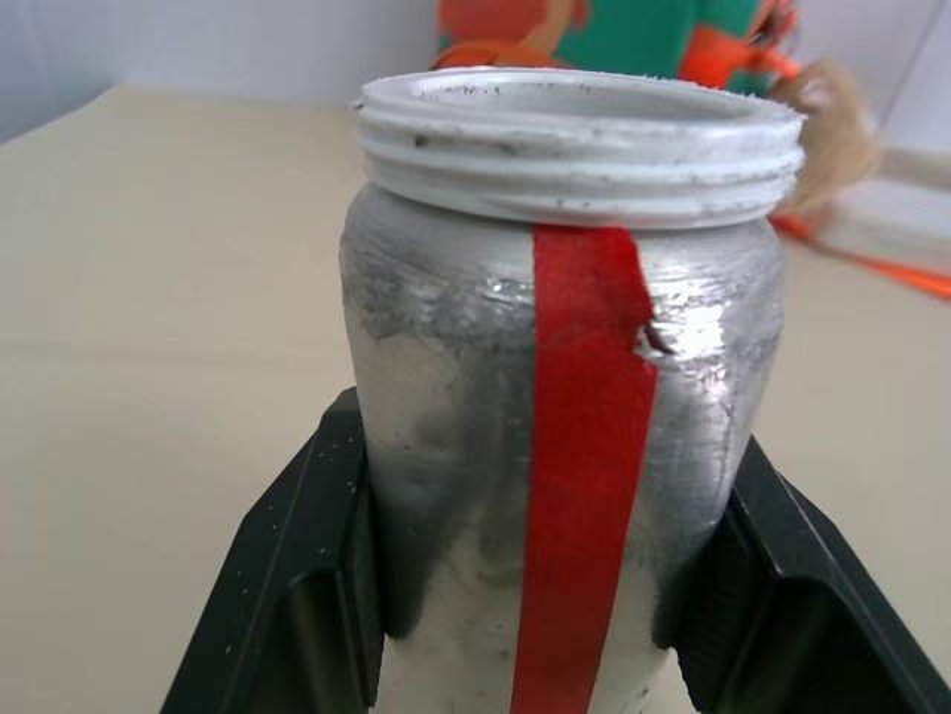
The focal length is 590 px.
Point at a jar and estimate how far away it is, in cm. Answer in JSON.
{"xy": [574, 448], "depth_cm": 5.5}
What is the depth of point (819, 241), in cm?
38.5
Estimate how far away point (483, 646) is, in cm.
6.6
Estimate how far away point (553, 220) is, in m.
0.053
